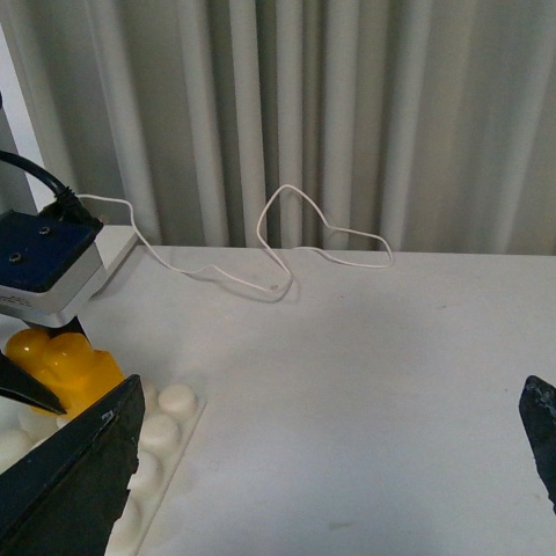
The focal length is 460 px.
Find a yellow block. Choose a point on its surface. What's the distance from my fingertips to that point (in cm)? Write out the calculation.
Where the fingertips would meet: at (321, 387), depth ≈ 10.0 cm
Yellow block: at (66, 365), depth ≈ 26.6 cm
Forward = object depth - fingertip depth = 26.6 - 10.0 = 16.6 cm
Right of the fingertips ≈ -13.5 cm
Down from the fingertips ≈ 2.5 cm
Straight-line distance = √(forward² + right² + down²) = √(16.6² + (-13.5)² + 2.5²) = 21.5 cm
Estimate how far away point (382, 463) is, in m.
0.319
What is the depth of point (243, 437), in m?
0.340
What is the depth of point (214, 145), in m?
0.567
